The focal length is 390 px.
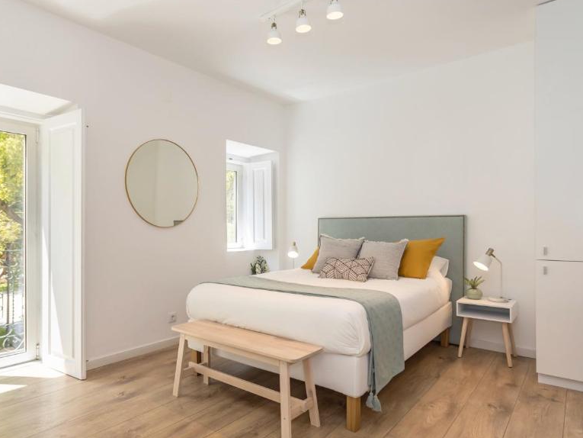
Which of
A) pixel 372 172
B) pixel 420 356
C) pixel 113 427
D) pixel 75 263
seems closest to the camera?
pixel 113 427

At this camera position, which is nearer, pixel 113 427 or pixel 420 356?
pixel 113 427

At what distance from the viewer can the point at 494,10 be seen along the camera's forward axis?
122 inches

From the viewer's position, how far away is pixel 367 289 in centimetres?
290

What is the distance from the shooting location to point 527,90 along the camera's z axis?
12.0 feet

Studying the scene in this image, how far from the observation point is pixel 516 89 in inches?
146

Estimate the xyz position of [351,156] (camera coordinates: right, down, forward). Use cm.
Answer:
(70, -74, 471)

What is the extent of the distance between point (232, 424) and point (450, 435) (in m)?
1.22

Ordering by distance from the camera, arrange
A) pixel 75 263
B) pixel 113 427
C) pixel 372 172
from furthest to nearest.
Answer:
pixel 372 172, pixel 75 263, pixel 113 427

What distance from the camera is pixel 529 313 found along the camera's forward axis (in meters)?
3.58

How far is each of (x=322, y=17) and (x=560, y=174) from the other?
81.9 inches

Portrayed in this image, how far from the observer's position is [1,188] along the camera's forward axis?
3.10 m

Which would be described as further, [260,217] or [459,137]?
[260,217]

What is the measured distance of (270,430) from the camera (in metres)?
2.18

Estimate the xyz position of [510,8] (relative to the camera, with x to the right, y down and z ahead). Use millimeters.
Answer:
(1630, -1563, 3080)

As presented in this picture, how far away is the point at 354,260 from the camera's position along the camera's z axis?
3637 mm

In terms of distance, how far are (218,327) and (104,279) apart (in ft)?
4.16

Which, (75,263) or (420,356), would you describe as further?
(420,356)

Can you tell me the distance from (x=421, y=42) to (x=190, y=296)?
117 inches

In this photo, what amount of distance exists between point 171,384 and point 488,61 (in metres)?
3.97

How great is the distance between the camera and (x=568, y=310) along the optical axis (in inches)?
112

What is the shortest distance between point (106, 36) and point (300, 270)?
2.81 metres

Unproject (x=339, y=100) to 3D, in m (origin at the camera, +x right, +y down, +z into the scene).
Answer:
(0.57, -1.43, 4.84)
